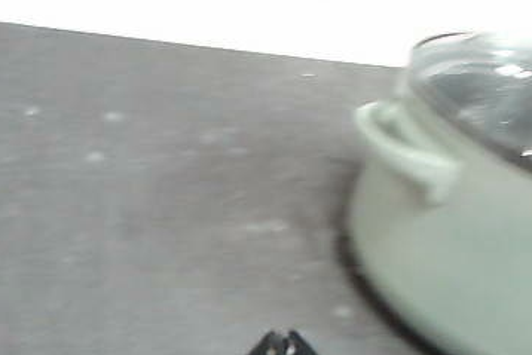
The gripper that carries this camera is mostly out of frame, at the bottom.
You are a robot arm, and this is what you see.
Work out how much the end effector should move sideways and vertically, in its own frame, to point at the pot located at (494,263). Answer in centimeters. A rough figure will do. 11 cm right and 7 cm down
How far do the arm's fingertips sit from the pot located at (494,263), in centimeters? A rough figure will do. 24 cm
